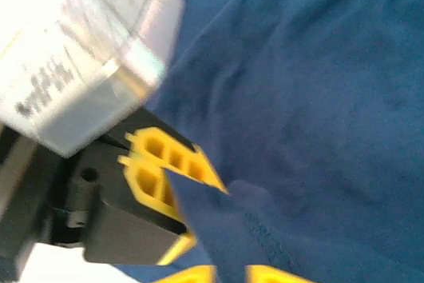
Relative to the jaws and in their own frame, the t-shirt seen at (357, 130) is 8.5 cm right, 0.1 cm up and 12.8 cm forward.
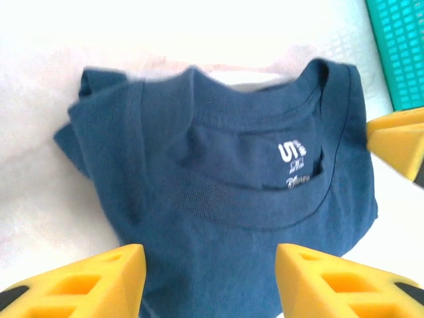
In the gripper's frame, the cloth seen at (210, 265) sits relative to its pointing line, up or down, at 2.8 cm down.
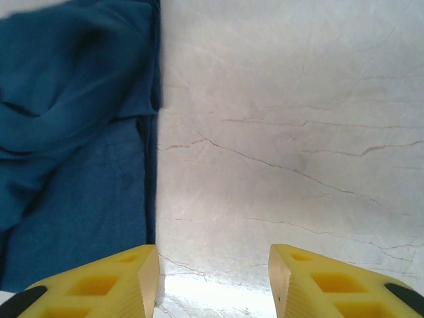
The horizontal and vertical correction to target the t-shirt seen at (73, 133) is 9.1 cm left and 1.4 cm up.
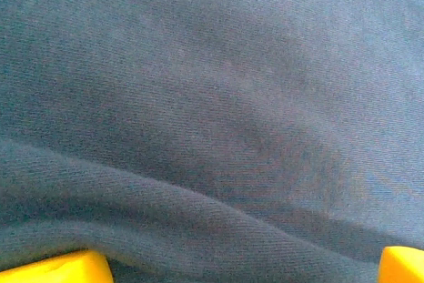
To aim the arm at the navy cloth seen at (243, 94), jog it 0.1 cm right and 3.4 cm up.
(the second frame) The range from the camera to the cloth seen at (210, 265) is 12.5 cm.
